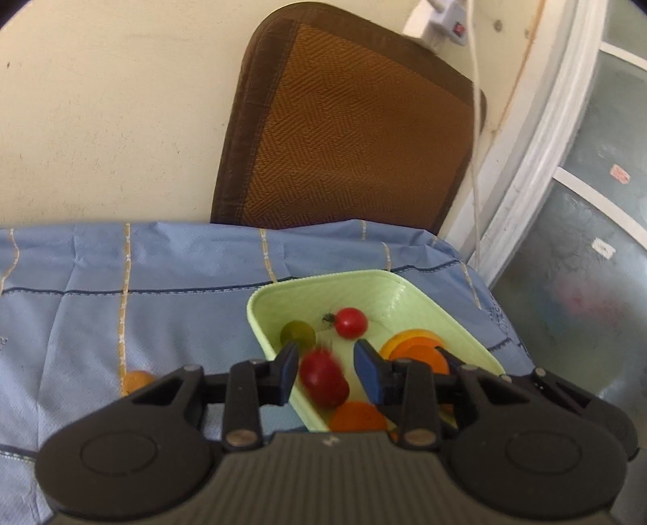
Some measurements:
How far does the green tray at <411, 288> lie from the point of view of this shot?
~293 mm

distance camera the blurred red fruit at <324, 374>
~179 mm

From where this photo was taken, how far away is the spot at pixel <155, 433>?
~55 mm

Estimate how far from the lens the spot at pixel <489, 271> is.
~494 mm

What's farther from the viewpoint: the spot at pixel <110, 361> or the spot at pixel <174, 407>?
The spot at pixel <110, 361>

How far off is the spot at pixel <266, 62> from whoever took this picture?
~230 mm

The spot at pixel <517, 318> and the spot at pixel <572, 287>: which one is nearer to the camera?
The spot at pixel <572, 287>

